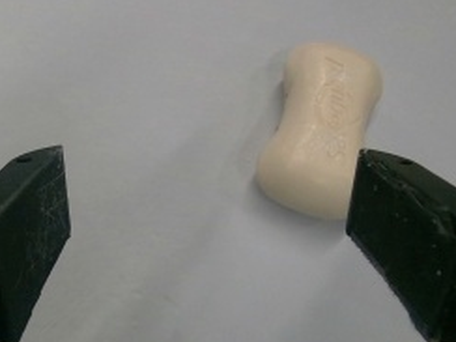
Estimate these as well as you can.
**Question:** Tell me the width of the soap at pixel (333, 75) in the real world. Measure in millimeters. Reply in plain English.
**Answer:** The width of the soap at pixel (333, 75) is 37 millimeters.

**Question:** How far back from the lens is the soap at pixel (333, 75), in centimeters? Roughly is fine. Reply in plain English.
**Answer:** The camera is separated from the soap at pixel (333, 75) by 19 centimeters.

